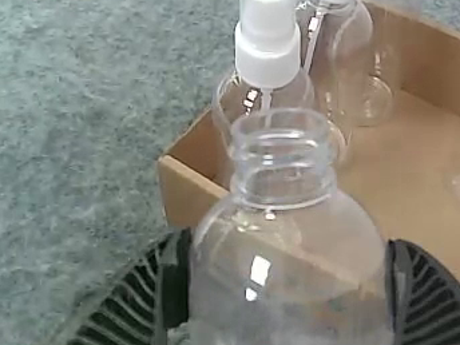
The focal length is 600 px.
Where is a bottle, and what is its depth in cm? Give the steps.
Location: (289, 310)
Edge pixels: (191, 279), (385, 279)
Size in the image = 385 - 191 = 194 px
Real size ~ 3.9 cm
Depth = focal length * real size / size in the image = 600 * 3.9 / 194 = 12.1 cm
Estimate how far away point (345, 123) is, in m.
0.344
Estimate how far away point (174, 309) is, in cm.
11.9
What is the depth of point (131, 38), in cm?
35.2
